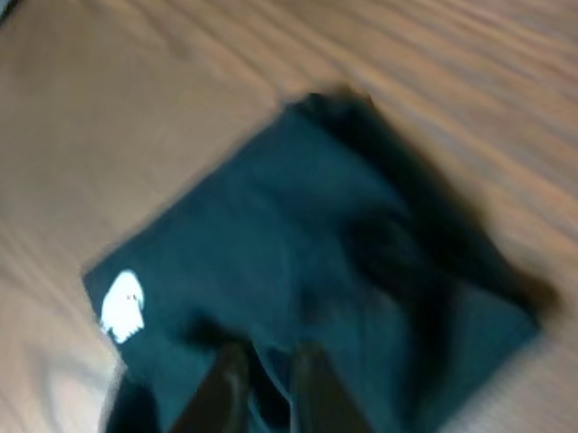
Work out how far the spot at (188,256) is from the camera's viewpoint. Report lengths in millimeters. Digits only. 259
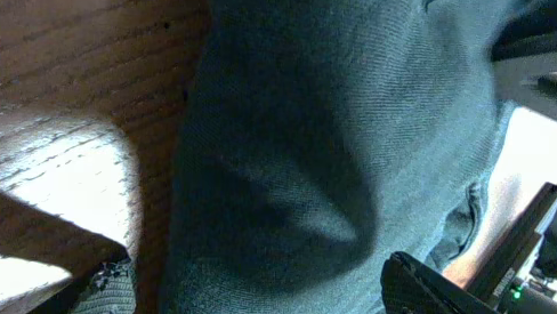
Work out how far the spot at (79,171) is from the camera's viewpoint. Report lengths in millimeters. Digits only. 77
